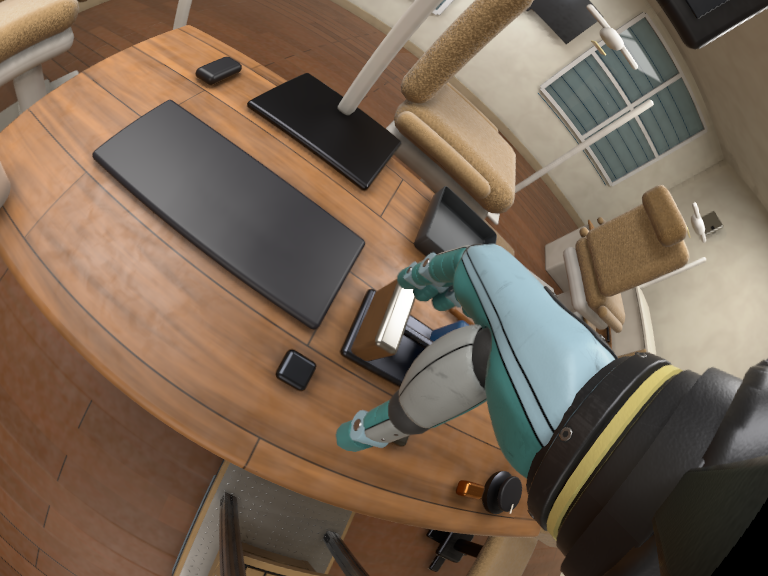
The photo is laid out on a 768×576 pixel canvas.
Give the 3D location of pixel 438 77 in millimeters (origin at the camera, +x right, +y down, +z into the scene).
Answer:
(207, -800, 929)

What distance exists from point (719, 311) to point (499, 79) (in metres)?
4.049

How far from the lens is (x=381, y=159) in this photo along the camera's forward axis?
58.3cm

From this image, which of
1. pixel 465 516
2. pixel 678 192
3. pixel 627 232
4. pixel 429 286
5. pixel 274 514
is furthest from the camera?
pixel 678 192

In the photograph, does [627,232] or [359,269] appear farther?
[627,232]

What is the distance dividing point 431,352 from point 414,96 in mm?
1219

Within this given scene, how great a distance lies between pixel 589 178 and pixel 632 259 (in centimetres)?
319.2

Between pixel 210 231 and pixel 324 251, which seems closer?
pixel 210 231

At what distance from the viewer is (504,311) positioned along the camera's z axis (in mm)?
92

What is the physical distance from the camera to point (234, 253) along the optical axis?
1.176 ft

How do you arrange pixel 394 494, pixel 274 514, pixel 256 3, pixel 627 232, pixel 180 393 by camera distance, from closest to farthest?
pixel 180 393 < pixel 394 494 < pixel 274 514 < pixel 627 232 < pixel 256 3

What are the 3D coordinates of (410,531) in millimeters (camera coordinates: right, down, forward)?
(139, 1274, 1199)

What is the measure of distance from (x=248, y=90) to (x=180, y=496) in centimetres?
134.1

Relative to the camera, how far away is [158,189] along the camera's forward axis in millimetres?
317

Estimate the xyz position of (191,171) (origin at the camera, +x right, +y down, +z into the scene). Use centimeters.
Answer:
(-28.2, -17.1, 35.2)

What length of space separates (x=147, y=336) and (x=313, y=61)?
107.46 inches

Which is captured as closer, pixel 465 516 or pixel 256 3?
pixel 465 516

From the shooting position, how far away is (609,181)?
3545 mm

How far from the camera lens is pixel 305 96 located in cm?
53.1

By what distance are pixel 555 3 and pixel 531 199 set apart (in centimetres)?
267.7

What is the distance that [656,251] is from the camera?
131.7 cm

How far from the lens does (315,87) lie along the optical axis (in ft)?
1.833

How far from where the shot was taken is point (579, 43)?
231.5 centimetres
